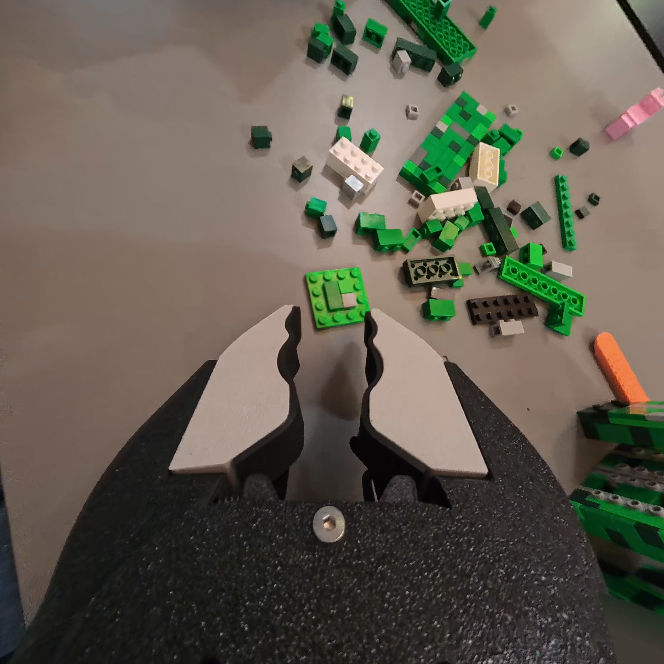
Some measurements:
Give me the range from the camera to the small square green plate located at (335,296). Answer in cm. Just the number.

15.1

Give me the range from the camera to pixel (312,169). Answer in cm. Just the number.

17.4

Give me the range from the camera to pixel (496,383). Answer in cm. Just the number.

16.7

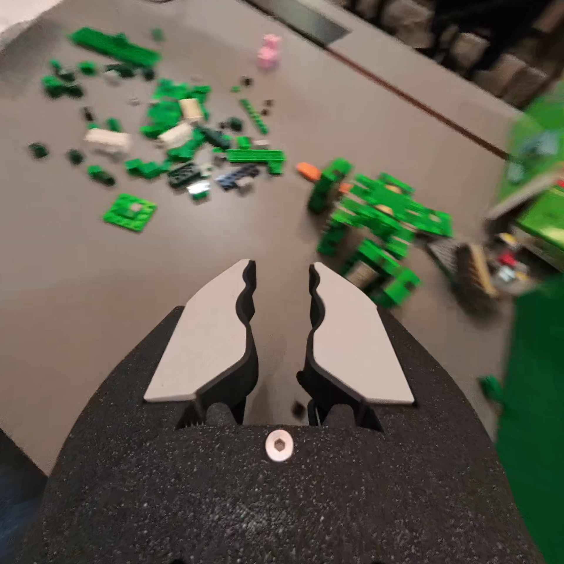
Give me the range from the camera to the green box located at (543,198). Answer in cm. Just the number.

24.7

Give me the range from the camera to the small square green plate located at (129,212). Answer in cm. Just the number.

20.9

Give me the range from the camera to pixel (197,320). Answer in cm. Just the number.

8.6

